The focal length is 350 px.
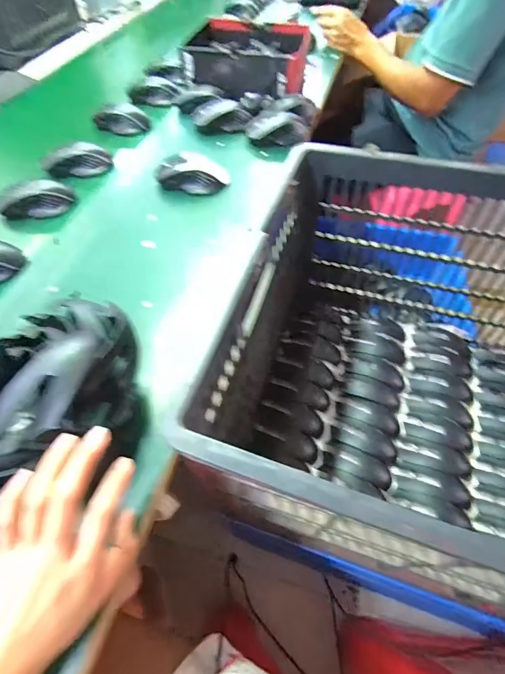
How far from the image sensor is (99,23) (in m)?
1.012

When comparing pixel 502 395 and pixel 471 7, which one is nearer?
pixel 502 395

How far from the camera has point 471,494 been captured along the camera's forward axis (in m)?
0.566

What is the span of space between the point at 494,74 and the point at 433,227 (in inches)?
21.65

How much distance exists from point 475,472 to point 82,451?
23.97 inches

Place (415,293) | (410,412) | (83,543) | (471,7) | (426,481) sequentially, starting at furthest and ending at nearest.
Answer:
(415,293)
(471,7)
(410,412)
(426,481)
(83,543)

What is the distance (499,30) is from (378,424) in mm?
840

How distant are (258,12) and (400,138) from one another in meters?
0.629

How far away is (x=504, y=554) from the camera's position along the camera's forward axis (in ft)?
0.751

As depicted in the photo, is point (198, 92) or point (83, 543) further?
point (198, 92)

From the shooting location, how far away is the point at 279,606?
2.652ft

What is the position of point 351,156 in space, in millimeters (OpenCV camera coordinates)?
(142, -257, 505)

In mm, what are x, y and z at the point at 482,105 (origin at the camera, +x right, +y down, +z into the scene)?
(547, -549, 841)

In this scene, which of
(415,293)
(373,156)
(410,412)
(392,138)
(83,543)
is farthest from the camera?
(415,293)

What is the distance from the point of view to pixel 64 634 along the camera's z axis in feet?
0.794

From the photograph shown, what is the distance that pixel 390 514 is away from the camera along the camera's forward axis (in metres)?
0.247

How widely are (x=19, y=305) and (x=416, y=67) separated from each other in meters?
0.965

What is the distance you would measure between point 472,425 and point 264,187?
56.2cm

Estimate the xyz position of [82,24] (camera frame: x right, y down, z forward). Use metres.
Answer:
(-0.475, -0.875, 0.991)

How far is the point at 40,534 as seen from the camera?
0.230m

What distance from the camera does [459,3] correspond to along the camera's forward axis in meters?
0.726

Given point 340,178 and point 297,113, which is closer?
point 340,178

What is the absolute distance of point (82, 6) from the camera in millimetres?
1084
